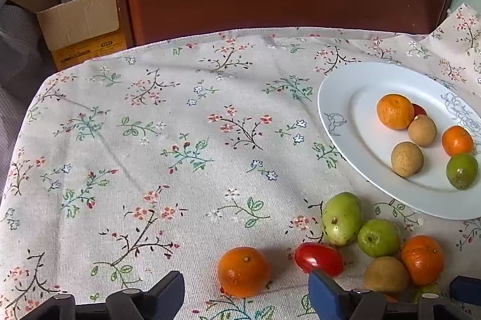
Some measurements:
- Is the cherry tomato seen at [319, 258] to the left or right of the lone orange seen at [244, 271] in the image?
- right
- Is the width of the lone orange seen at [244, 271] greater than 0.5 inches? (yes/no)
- yes
